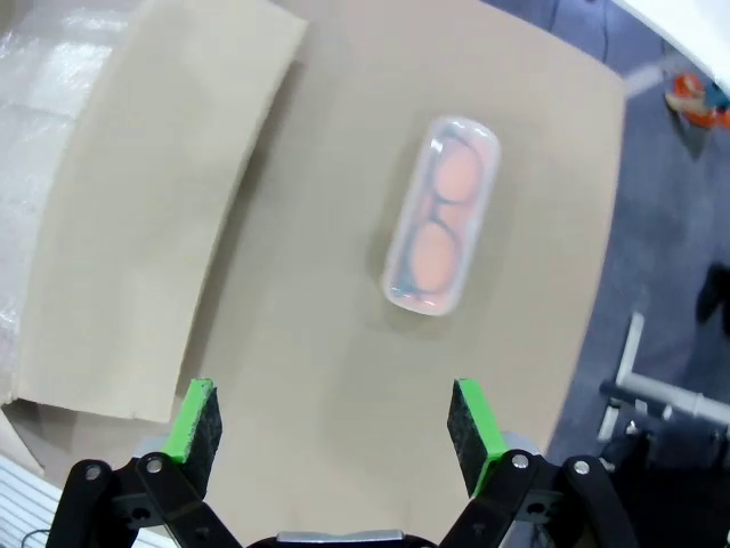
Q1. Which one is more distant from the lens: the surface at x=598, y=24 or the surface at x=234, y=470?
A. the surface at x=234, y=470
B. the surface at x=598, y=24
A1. B. the surface at x=598, y=24

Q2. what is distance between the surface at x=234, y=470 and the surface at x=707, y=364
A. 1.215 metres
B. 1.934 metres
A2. B. 1.934 metres

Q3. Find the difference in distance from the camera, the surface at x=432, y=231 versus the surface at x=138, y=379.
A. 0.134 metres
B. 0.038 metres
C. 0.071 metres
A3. C. 0.071 metres

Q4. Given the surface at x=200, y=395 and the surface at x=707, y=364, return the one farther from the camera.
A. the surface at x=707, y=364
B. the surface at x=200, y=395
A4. A. the surface at x=707, y=364

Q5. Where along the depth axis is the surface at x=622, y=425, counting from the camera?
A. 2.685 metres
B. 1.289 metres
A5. B. 1.289 metres

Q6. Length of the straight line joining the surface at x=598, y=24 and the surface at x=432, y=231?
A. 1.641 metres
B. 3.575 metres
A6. A. 1.641 metres

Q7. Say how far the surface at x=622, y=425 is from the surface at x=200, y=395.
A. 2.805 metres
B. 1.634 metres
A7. B. 1.634 metres

